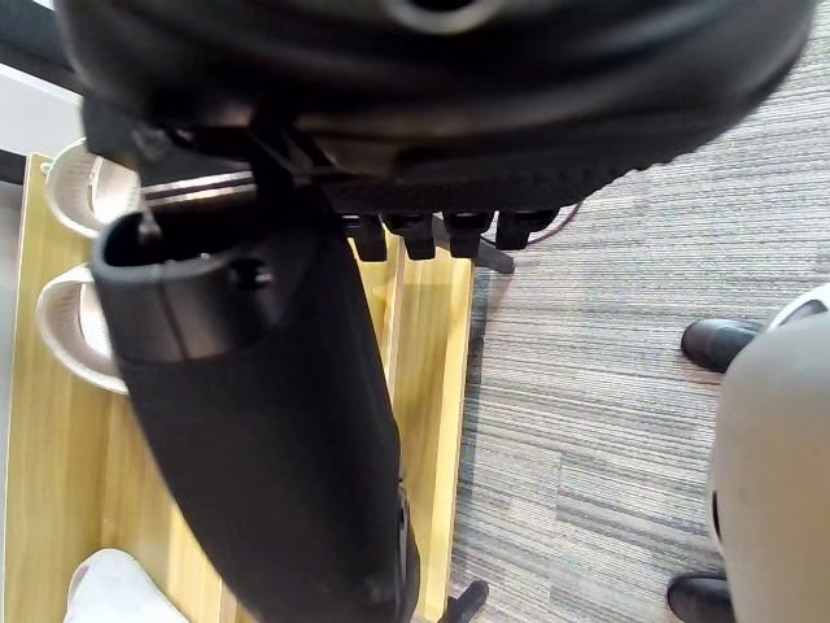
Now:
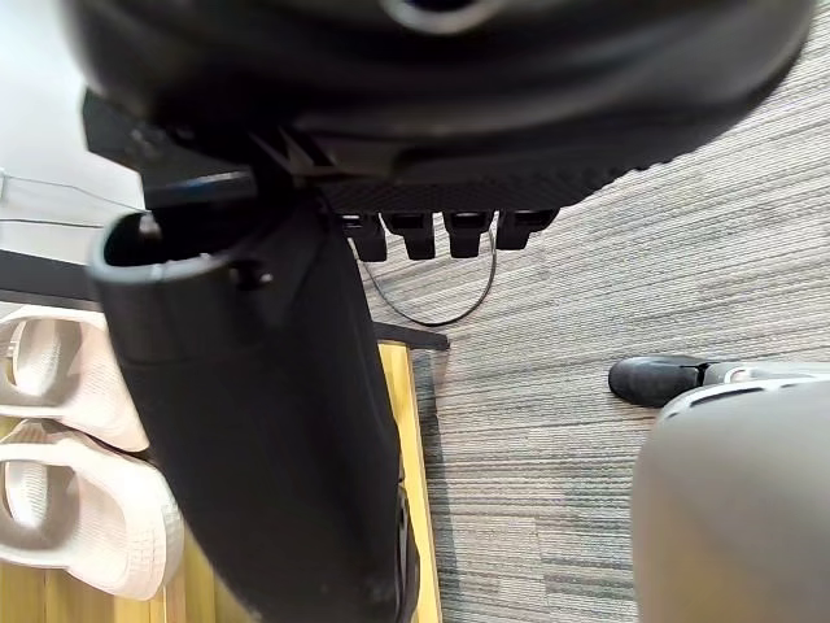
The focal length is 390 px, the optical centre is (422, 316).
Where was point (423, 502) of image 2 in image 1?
[457, 418]
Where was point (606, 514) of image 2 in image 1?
[637, 465]
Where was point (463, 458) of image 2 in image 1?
[502, 385]
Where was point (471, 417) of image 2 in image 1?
[519, 347]
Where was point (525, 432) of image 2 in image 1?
[573, 373]
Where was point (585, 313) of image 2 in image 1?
[678, 261]
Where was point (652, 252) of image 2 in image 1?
[778, 206]
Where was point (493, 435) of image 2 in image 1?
[538, 369]
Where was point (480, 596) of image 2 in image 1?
[489, 508]
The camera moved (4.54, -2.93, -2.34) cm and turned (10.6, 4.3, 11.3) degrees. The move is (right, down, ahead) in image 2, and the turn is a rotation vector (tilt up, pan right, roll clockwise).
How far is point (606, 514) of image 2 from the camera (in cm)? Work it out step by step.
In image 1: (637, 465)
Lens distortion: small
Corrected for the turn = (637, 465) rotated by (-10.6, -4.3, -11.3) degrees = (649, 500)
Disparity in x = 649 - 606 = 43 px
Pixels from centre = 649 - 422 = 227 px
Depth = (focal length × move right - pixels from centre × move ahead) / disparity = (390 × 4.54 - 227 × (-2.34)) / 43 = (1770.6 - (-531.18)) / 43 = 2301.78 / 43 = 53.5 cm
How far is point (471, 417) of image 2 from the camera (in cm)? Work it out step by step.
In image 1: (519, 347)
Lens distortion: small
Corrected for the turn = (519, 347) rotated by (-10.6, -4.3, -11.3) degrees = (502, 403)
Disparity in x = 502 - 471 = 31 px
Pixels from centre = 502 - 422 = 80 px
Depth = (focal length × move right - pixels from centre × move ahead) / disparity = (390 × 4.54 - 80 × (-2.34)) / 31 = (1770.6 - (-187.2)) / 31 = 1957.8 / 31 = 63.2 cm
